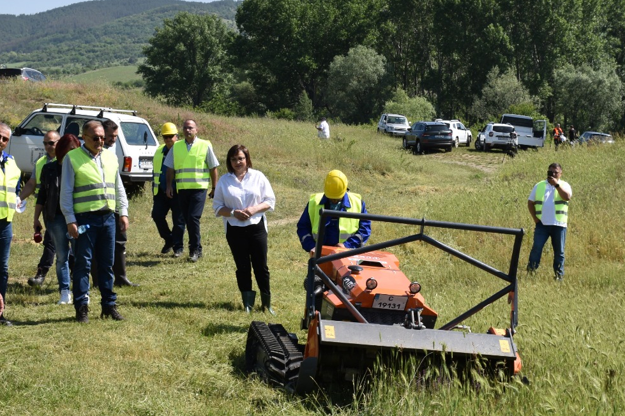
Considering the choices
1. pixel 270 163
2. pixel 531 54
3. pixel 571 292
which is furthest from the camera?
pixel 531 54

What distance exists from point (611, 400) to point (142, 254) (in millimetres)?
8304

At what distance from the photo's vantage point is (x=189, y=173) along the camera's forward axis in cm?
1095

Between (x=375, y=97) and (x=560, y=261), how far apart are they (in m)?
54.1

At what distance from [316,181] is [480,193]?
7.04 m

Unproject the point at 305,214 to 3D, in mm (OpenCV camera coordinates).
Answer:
(-58, 58, 6983)

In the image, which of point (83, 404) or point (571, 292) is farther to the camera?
point (571, 292)

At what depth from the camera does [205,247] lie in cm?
1252

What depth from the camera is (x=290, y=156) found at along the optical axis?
85.4ft

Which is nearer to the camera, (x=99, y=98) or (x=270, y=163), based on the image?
(x=270, y=163)

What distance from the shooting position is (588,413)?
4.63 meters

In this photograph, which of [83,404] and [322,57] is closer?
[83,404]

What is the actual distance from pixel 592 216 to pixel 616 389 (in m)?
8.32

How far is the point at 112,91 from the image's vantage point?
33544 millimetres

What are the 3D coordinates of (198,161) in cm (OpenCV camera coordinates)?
(-155, -64, 1096)

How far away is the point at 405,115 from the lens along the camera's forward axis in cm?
5091

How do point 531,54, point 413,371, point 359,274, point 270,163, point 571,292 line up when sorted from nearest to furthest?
1. point 413,371
2. point 359,274
3. point 571,292
4. point 270,163
5. point 531,54

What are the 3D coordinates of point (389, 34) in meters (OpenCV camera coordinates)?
(6.88, -15.55, 70.51)

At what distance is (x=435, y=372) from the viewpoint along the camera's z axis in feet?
16.7

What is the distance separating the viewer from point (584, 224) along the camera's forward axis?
485 inches

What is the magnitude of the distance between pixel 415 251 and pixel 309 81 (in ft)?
203

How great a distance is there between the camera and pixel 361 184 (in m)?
23.4

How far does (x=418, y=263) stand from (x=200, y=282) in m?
3.62
